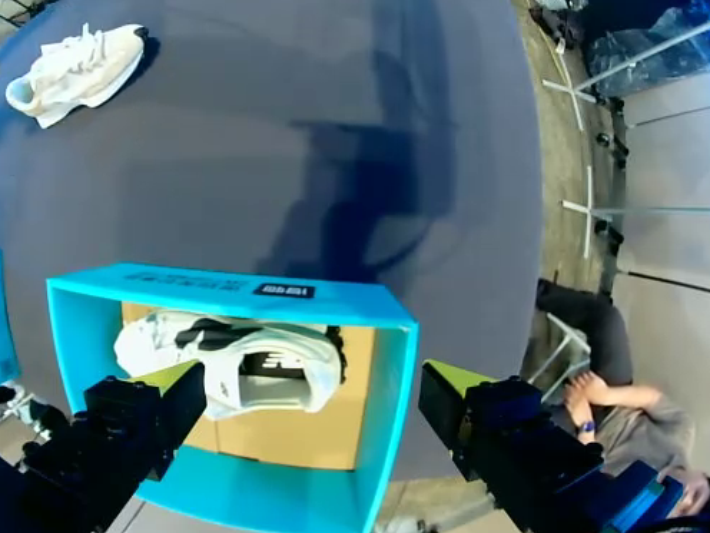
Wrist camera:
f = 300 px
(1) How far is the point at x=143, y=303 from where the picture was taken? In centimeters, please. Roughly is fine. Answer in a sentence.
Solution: The estimated depth of the point at x=143, y=303 from the camera is 21 cm.
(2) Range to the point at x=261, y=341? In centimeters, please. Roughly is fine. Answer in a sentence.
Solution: From the lens, the point at x=261, y=341 is about 28 cm away.
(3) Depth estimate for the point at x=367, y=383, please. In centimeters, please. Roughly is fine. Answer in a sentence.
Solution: Measured from the camera, the point at x=367, y=383 is 38 cm away.
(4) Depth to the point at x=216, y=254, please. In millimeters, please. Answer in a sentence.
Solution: The distance from the camera to the point at x=216, y=254 is 343 mm.
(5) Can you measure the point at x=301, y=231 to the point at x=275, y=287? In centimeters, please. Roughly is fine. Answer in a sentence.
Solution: The real-world distance between the point at x=301, y=231 and the point at x=275, y=287 is approximately 8 cm.
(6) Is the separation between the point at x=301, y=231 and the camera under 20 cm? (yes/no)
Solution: no
